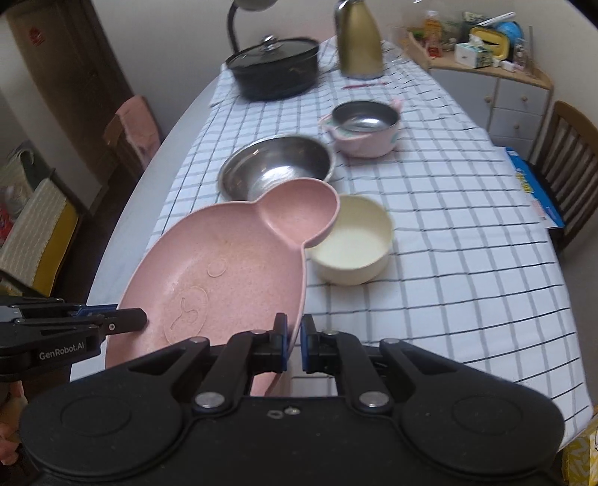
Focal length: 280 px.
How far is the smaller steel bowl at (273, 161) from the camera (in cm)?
44.7
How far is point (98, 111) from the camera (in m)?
1.84
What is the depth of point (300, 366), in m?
0.29
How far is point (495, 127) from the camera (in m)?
0.81
